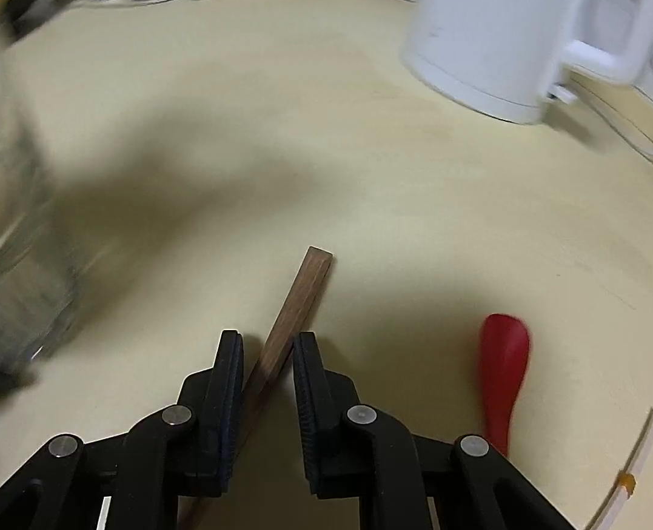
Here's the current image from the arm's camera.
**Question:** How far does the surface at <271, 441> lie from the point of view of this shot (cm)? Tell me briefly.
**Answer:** Along the camera's viewing axis, the surface at <271, 441> is 11.5 cm out.

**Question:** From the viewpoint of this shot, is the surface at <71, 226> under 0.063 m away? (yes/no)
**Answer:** no

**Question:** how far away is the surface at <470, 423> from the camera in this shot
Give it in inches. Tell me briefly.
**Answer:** The distance between the lens and the surface at <470, 423> is 5.0 in.

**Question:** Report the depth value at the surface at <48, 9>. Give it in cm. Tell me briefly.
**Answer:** The surface at <48, 9> has a depth from the camera of 31.8 cm.

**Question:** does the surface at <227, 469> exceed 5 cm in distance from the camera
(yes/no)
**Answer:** yes

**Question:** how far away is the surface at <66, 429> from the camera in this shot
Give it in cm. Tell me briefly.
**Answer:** The distance from the camera to the surface at <66, 429> is 10.0 cm.

